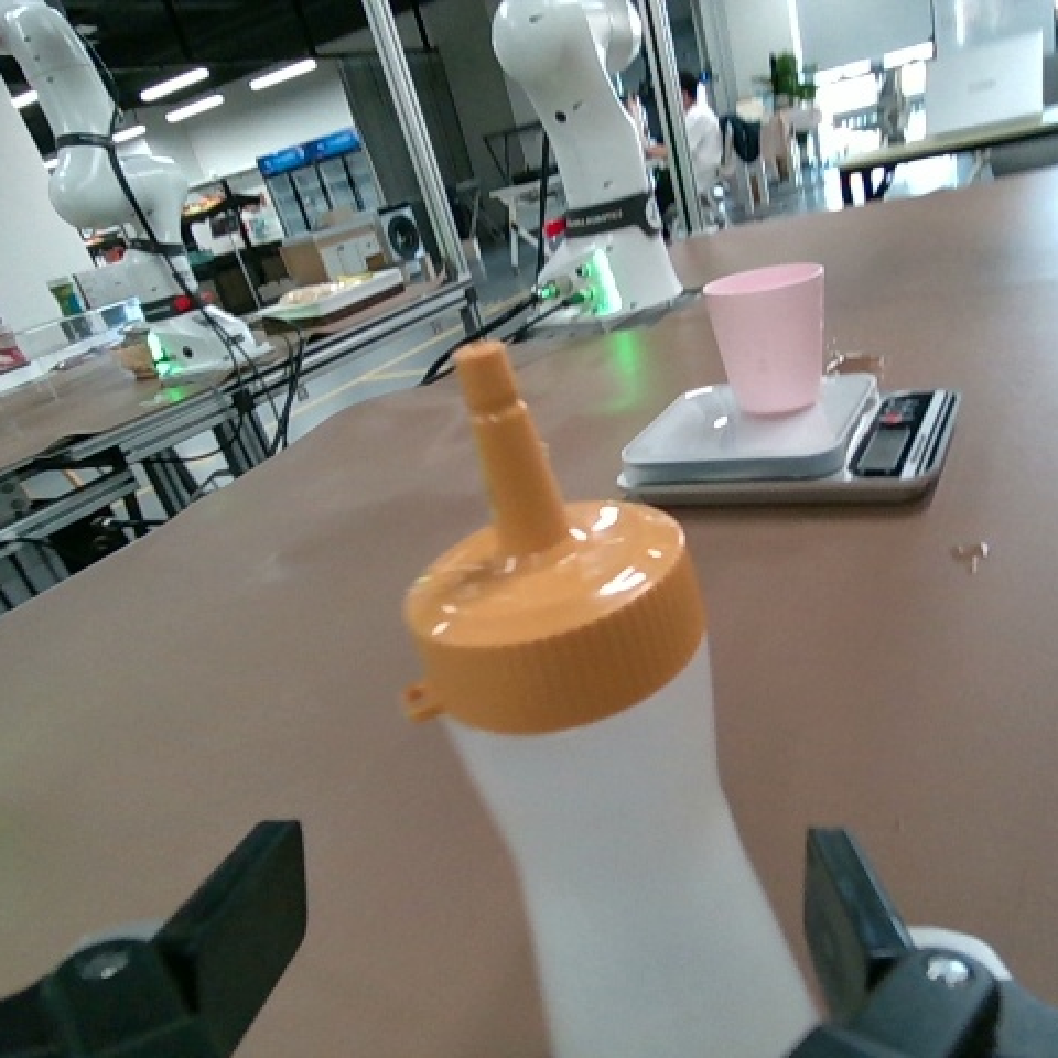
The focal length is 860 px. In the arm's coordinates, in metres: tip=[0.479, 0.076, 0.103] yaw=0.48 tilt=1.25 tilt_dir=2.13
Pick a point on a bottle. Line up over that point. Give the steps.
Bottle: at (613, 796)
Spot straight below the gripper: (561, 843)
Offset right in the image ~ 0.011 m
Offset up in the image ~ 0.004 m
Image right, in the arm's axes = (cos(yaw), sin(yaw)) = (cos(0.48), sin(0.48)) = (0.887, 0.462)
Image up, in the arm's axes = (-sin(yaw), cos(yaw)) = (-0.462, 0.887)
Move = offset right * image right + offset up * image up = 0.011 * (0.887, 0.462) + 0.004 * (-0.462, 0.887) = (0.008, 0.009) m
New position = tip + move = (0.479, 0.076) + (0.008, 0.009) = (0.487, 0.085) m
Length of the move = sqrt(0.008**2 + 0.009**2) = 0.012 m
Already lined up (within 0.02 m)? 0.012 < 0.02, so yes
